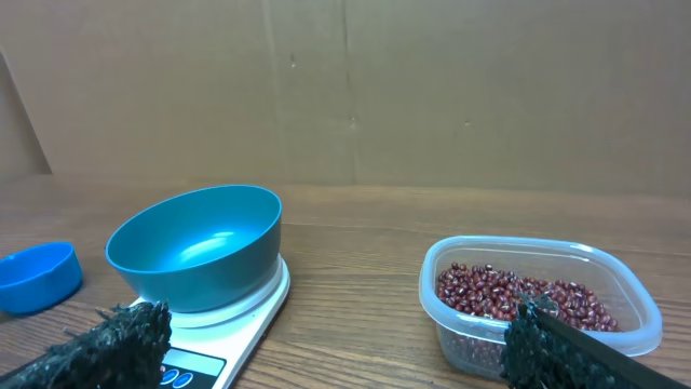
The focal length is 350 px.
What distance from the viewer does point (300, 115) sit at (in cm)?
64.2

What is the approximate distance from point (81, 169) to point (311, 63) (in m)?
0.677

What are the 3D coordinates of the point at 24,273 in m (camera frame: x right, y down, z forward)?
(-0.398, 0.101, 0.434)

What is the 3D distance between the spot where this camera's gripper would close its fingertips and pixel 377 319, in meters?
0.273

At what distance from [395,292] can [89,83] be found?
793 mm

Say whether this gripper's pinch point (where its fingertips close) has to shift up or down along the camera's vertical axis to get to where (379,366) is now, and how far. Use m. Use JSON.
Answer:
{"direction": "down", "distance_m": 0.114}

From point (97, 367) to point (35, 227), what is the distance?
0.741m

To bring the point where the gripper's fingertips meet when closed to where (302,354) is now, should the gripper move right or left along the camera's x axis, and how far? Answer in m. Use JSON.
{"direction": "left", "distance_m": 0.036}

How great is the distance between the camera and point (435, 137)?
589 mm

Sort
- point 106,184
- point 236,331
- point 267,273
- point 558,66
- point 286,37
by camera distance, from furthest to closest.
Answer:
point 106,184 > point 286,37 > point 558,66 > point 267,273 > point 236,331

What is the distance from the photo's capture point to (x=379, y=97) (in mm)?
590

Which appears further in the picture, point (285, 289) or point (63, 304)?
point (63, 304)

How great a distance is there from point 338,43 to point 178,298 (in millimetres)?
454

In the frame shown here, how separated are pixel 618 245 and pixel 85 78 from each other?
3.277 feet

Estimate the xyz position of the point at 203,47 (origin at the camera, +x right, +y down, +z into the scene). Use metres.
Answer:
(-0.256, -0.269, 0.642)

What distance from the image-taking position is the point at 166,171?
0.790 metres

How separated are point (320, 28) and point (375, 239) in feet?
1.159

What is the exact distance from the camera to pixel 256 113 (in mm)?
667

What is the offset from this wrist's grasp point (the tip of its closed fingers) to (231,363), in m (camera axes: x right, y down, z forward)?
(-0.092, 0.107, 0.196)

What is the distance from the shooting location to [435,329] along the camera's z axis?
0.332m

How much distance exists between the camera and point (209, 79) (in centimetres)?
66.7

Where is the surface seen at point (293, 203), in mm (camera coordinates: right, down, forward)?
(-86, 19, 614)

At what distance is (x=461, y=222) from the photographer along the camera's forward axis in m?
0.507

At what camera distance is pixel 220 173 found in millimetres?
750

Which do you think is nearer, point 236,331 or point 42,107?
point 236,331

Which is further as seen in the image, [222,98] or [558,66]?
[222,98]

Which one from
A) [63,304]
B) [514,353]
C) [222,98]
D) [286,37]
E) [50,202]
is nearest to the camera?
[514,353]
